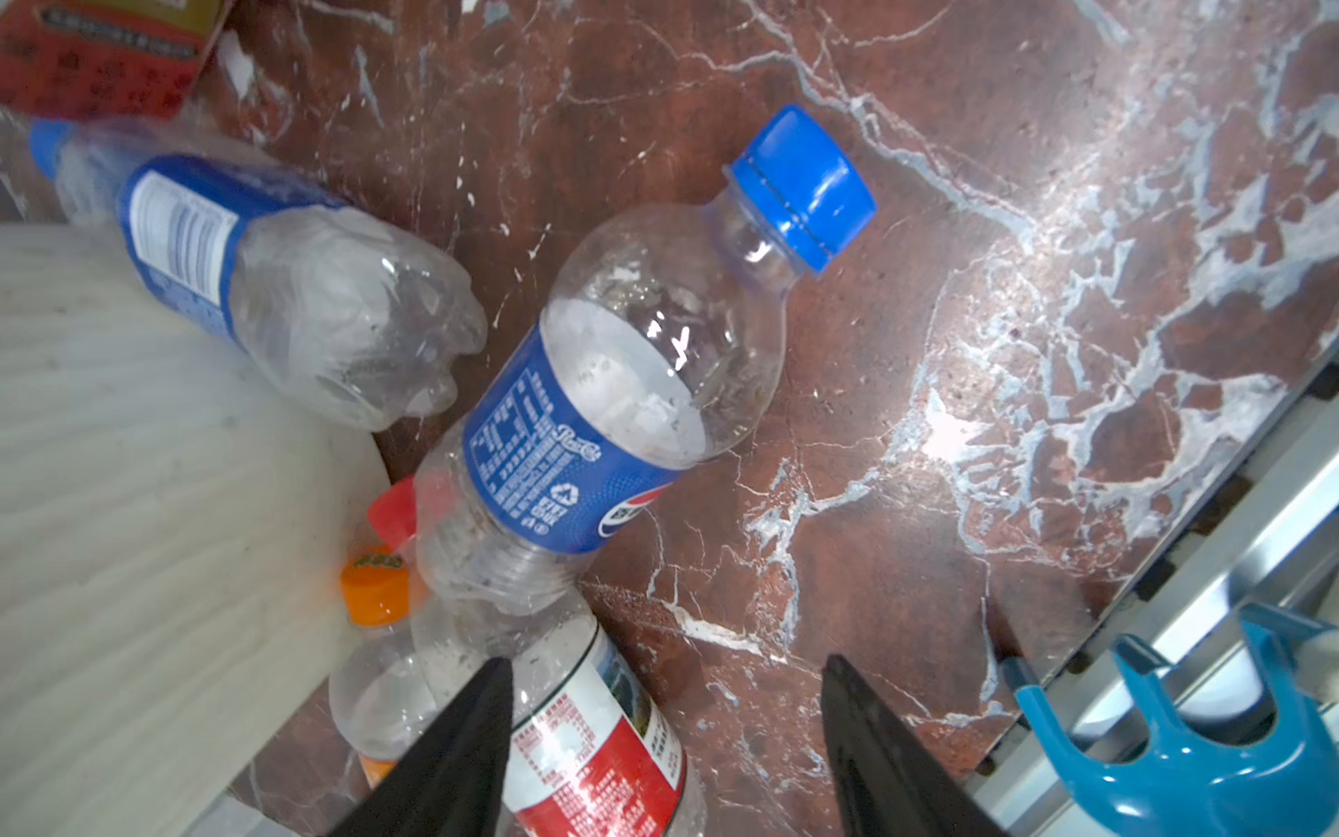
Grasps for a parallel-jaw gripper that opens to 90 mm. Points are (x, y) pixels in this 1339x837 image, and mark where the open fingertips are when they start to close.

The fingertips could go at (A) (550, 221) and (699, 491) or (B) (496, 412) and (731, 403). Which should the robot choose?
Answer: A

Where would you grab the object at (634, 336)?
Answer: [[511, 309], [693, 503]]

